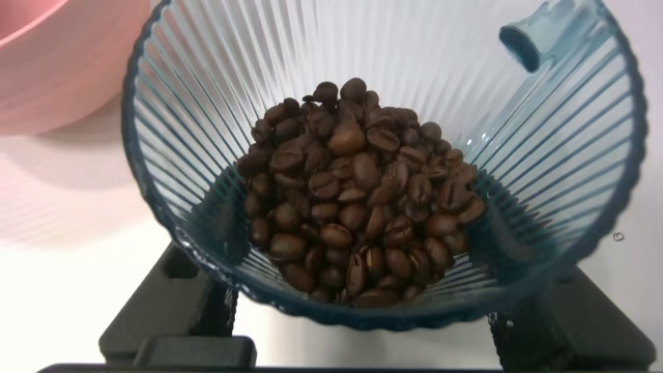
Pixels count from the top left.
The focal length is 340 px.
range to the surface at (147, 303): 7 cm
the surface at (125, 285) depth value: 15 cm
depth at the surface at (602, 333): 7 cm
the surface at (57, 207) observed depth: 16 cm
real distance the surface at (125, 285) to the surface at (67, 69): 10 cm
camera-to-surface at (638, 193) distance: 16 cm
the surface at (431, 338) distance to camera: 14 cm
camera range to the surface at (67, 69): 14 cm
